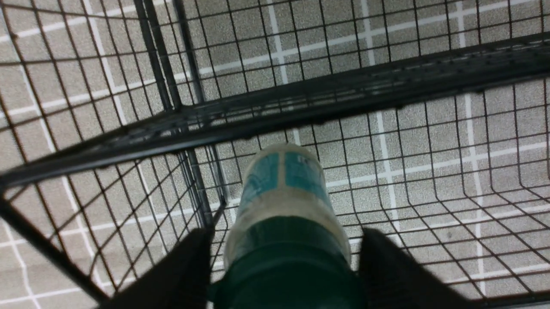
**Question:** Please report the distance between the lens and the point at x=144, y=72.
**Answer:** About 232 millimeters.

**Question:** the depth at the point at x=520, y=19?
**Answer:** About 215 millimeters from the camera.

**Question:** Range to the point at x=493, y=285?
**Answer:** That's 265 millimeters.

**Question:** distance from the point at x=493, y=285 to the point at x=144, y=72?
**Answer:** I get 267 millimeters.

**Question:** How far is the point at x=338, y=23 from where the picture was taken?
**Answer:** 219 millimeters.

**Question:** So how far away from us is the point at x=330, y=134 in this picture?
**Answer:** Its depth is about 242 millimeters.

